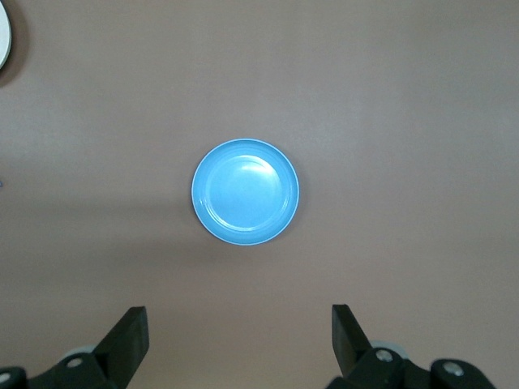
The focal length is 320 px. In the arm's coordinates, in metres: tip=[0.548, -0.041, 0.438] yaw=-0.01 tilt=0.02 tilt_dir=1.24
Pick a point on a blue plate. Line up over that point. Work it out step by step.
Blue plate: at (246, 185)
Spot straight below the gripper: (251, 205)
Offset right in the picture ~ -0.010 m
Offset up in the picture ~ 0.037 m
Picture right, in the arm's axes = (cos(yaw), sin(yaw)) = (cos(-0.01), sin(-0.01)) = (1.000, -0.010)
Picture up, in the arm's axes = (-sin(yaw), cos(yaw)) = (0.010, 1.000)
Move = offset right * picture right + offset up * picture up = -0.010 * (1.000, -0.010) + 0.037 * (0.010, 1.000) = (-0.010, 0.037) m
New position = tip + move = (0.548, -0.041) + (-0.010, 0.037) = (0.538, -0.004) m
Distance to move = sqrt((-0.010)**2 + 0.037**2) = 0.038 m
Lined up before the move (within 0.02 m)? 0.038 >= 0.02, so no
